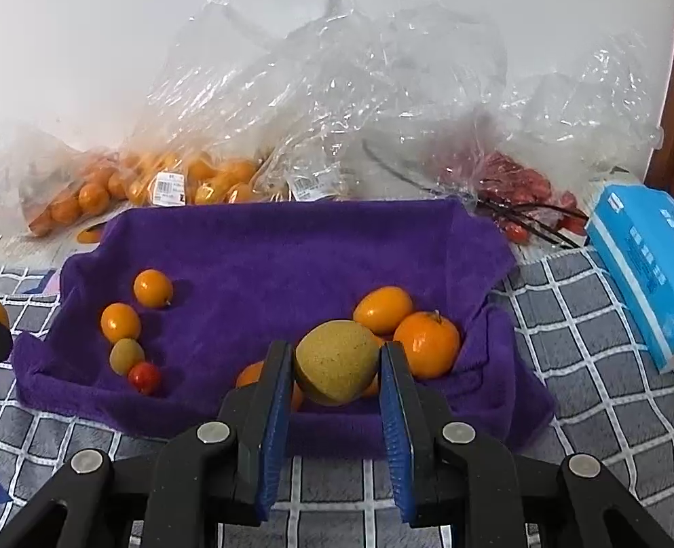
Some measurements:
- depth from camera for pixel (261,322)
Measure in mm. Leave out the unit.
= 314
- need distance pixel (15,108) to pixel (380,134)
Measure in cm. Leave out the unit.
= 53.9
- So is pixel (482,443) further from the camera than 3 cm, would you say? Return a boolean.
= True
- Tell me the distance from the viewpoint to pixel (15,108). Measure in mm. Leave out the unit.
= 447
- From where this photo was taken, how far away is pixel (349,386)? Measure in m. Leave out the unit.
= 0.110
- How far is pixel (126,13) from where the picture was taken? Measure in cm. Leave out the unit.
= 37.7
